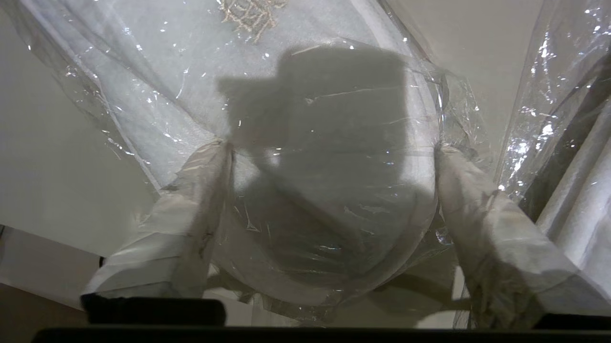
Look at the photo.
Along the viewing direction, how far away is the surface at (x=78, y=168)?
Somewhere near 35.3 cm.
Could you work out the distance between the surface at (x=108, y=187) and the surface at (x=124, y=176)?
Just about 2.9 cm.
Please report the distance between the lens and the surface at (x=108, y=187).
It's about 35.3 cm away.
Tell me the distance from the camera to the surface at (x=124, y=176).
34.5 cm or so.
